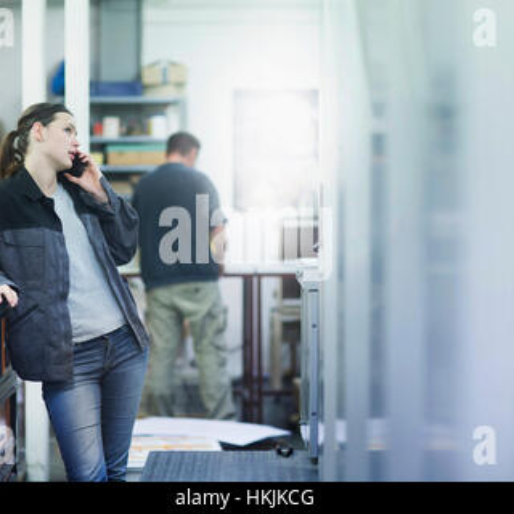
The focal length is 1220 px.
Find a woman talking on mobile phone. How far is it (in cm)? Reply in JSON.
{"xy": [61, 286], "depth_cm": 409.1}
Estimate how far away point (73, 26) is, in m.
4.804
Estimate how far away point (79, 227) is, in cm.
418.5
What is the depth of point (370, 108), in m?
3.465
